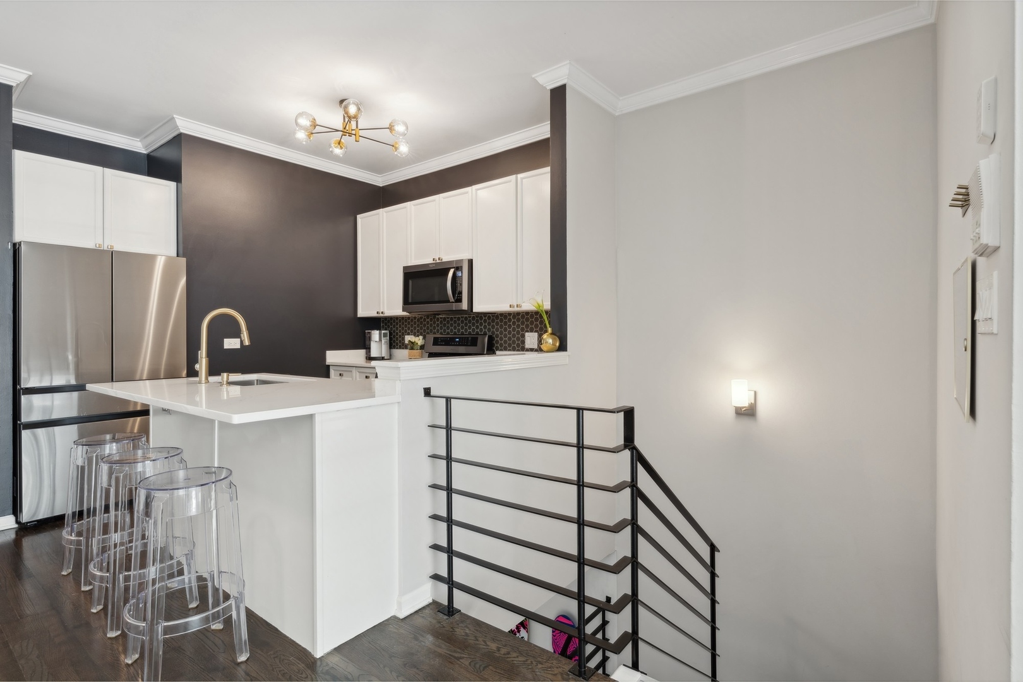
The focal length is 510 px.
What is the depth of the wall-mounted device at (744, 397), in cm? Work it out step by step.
Edges: (743, 379), (743, 414)
Physical span ≈ 21.2 cm
Apparent span = 414 - 379 = 35 px
Distance = focal length * physical span / apparent span = 510 * 21.2 / 35 = 308.9 cm
